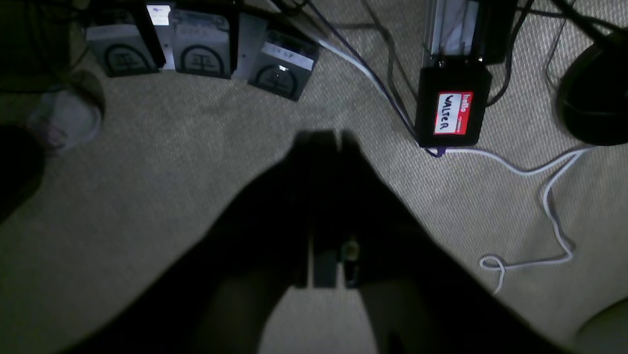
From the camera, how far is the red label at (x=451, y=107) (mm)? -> 583 mm.
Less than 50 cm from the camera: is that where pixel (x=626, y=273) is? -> No.
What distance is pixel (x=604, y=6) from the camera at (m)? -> 0.538 m.
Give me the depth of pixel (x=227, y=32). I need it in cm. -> 52.7 cm.
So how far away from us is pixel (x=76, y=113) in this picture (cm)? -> 63.8 cm.
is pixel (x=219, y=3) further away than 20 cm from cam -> Yes.
